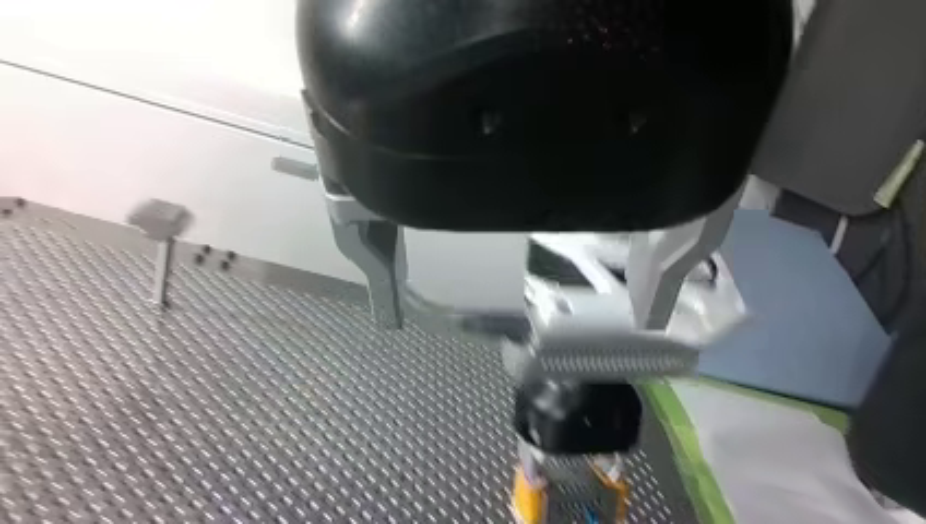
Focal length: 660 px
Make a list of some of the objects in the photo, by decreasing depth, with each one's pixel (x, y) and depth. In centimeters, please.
1. blue-gray panel: [811, 332], 108.7 cm
2. white paper sheet: [774, 463], 77.8 cm

